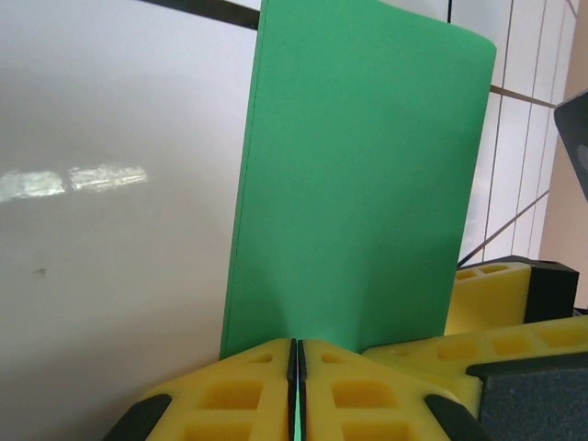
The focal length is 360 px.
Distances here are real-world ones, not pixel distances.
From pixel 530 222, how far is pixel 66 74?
0.447 m

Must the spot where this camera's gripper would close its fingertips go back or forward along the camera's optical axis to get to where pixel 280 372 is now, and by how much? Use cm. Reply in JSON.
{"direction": "back", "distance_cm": 2.2}

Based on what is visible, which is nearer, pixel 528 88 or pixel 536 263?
pixel 536 263

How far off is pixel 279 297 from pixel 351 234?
2.8cm

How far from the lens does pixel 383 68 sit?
99 millimetres

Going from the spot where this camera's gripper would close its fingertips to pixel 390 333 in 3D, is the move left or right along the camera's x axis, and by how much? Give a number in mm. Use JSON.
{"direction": "right", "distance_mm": 31}

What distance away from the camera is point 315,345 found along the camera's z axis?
8.4 centimetres

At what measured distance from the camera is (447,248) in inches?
5.04

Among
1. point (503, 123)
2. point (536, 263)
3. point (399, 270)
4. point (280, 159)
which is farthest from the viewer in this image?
point (503, 123)

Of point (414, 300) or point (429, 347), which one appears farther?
point (414, 300)

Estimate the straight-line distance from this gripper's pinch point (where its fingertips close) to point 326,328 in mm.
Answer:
14

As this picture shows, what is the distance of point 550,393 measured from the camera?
3.07 inches

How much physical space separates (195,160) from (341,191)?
0.142 ft

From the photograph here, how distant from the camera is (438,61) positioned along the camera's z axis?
0.107 metres

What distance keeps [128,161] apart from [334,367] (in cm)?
5.5

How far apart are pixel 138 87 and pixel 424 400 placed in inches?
2.82

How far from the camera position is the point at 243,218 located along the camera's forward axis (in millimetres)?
82

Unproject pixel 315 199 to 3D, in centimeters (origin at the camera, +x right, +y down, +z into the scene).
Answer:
(0.6, -0.6, 9.4)

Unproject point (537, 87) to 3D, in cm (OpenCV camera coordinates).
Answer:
(21.1, -11.6, 31.0)

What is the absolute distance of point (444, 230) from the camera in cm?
12.5

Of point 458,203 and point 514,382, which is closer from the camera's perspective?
point 514,382

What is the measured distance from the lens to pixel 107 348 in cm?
6.3

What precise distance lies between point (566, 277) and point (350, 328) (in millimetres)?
92

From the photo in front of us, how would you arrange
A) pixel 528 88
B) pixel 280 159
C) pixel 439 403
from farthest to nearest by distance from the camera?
1. pixel 528 88
2. pixel 280 159
3. pixel 439 403

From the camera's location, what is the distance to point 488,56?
115mm

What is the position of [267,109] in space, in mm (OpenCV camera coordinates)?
(-5, -25, 81)

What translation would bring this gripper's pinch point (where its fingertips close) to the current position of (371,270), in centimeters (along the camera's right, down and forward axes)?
(2.3, -2.0, 1.7)
